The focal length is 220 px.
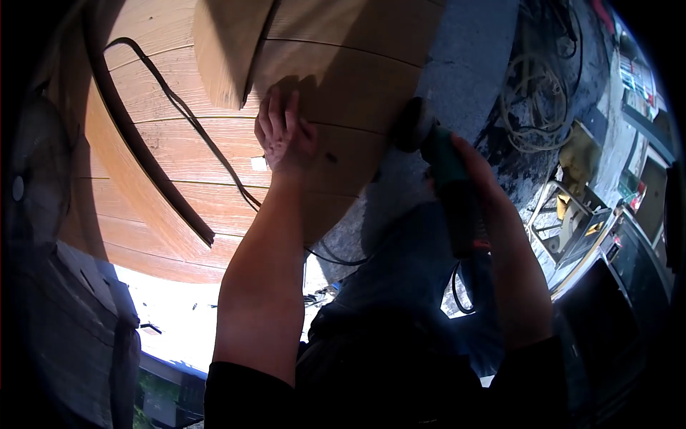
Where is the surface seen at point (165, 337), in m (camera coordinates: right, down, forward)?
(-1.826, 1.225, 1.414)

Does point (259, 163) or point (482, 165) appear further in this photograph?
point (259, 163)

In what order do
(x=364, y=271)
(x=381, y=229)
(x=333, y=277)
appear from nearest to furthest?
(x=364, y=271) < (x=381, y=229) < (x=333, y=277)

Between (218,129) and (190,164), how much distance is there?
0.373 ft

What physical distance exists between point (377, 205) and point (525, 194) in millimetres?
685

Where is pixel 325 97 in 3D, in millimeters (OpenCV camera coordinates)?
(-35, -209, 347)

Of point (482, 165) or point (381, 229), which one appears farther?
point (381, 229)

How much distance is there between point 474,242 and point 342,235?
0.395 metres

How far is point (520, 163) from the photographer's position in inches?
23.00

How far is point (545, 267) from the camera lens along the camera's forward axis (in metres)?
1.316

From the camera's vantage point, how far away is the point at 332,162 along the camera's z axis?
0.431 metres

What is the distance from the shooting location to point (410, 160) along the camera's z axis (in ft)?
1.542

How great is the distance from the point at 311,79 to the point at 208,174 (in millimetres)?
290

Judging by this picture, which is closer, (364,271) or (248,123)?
(248,123)

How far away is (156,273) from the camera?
1.982 feet

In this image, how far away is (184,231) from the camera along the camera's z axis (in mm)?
462

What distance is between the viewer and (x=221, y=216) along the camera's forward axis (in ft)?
1.577

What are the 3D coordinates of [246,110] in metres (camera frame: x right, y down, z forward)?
(-0.182, -0.195, 0.341)

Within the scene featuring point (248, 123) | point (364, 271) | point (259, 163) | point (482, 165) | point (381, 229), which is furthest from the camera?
point (381, 229)

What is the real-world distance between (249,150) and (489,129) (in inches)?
24.94

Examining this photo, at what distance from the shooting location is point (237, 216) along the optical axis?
1.596ft

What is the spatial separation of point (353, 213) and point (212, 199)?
34.9 centimetres

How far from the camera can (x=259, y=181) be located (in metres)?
0.437
